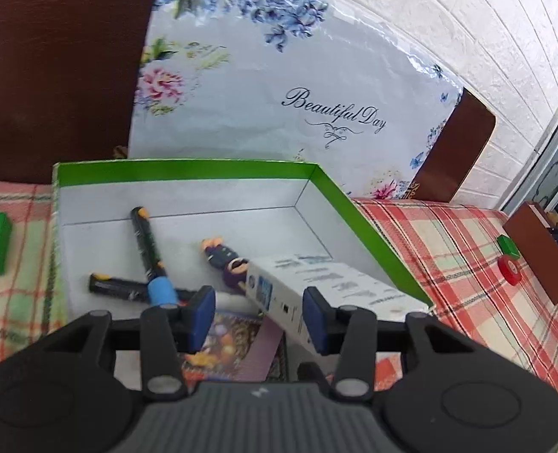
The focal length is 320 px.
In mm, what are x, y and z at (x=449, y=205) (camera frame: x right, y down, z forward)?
(379, -44, 635)

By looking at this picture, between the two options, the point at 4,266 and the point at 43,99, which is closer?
the point at 4,266

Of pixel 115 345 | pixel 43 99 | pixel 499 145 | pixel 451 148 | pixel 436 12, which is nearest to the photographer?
pixel 115 345

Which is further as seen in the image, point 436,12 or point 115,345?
point 436,12

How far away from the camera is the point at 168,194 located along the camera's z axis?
0.278 m

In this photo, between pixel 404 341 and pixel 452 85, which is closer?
pixel 404 341

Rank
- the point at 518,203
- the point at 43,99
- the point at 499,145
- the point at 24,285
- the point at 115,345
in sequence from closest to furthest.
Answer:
the point at 115,345, the point at 24,285, the point at 43,99, the point at 499,145, the point at 518,203

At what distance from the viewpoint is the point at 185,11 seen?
8.36 inches

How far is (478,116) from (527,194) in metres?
0.723

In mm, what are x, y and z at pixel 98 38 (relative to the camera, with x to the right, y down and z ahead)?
(-147, -156, 198)

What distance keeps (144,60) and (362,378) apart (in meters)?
0.274

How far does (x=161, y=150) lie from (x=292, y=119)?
0.146 m

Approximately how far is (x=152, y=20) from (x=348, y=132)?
0.270 meters

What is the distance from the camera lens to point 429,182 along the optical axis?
57.3 cm

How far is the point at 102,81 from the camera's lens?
0.740 feet

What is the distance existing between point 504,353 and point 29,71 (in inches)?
25.85

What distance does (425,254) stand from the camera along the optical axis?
0.444 metres

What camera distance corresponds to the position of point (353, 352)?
0.247ft

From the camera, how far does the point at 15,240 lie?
20.2cm

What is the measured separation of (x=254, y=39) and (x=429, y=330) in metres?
0.276

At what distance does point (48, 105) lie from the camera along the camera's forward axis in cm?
21.5

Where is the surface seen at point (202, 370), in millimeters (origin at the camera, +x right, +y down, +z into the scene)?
(-48, 94, 187)

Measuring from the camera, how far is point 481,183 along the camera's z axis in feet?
2.452
